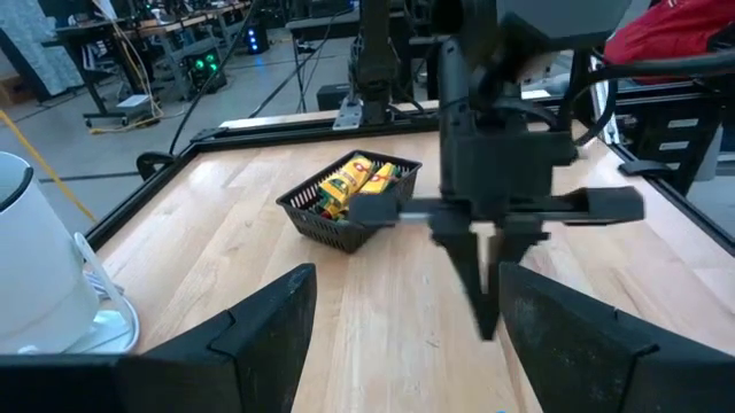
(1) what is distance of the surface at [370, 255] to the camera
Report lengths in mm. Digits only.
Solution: 410
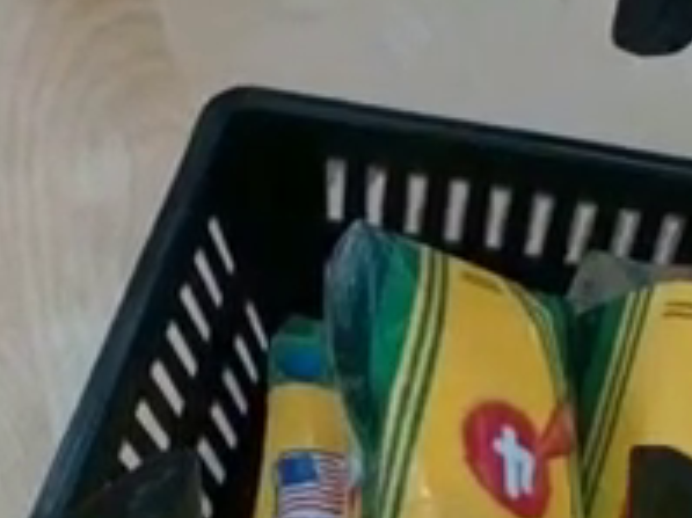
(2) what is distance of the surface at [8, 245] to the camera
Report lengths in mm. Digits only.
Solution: 227
